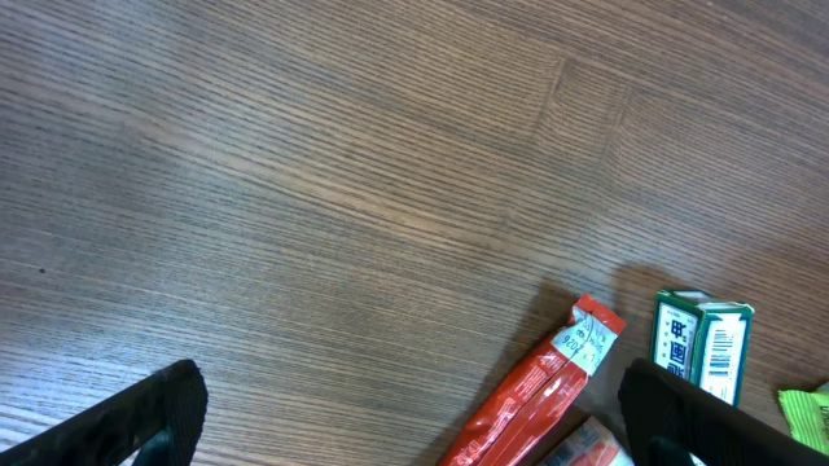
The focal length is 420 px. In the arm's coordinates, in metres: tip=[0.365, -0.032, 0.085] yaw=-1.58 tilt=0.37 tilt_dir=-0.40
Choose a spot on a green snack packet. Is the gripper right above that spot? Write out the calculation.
Green snack packet: at (805, 405)
Spot straight below the gripper: (382, 281)
Error right in the image ≈ 0.242 m
Error up in the image ≈ -0.078 m
Image right, in the arm's axes = (cos(yaw), sin(yaw)) = (cos(-1.58), sin(-1.58)) = (-0.009, -1.000)
Image up, in the arm's axes = (-sin(yaw), cos(yaw)) = (1.000, -0.009)
Move = error right * image right + error up * image up = 0.242 * (-0.009, -1.000) + (-0.078) * (1.000, -0.009) = (-0.080, -0.241) m
Goal = tip + move = (0.365, -0.032) + (-0.080, -0.241) = (0.285, -0.273) m
Length of the move = sqrt((-0.080)^2 + (-0.241)^2) = 0.254 m
Lined up (within 0.02 m)? 0.254 >= 0.02, so no
